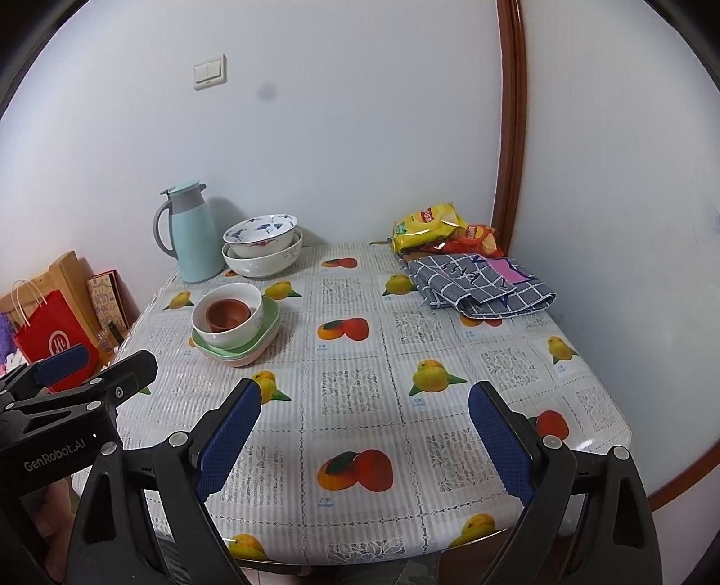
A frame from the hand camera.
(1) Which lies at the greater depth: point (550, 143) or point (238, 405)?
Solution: point (550, 143)
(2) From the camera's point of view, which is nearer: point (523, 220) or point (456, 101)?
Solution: point (456, 101)
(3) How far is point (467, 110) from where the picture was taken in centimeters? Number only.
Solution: 57.6
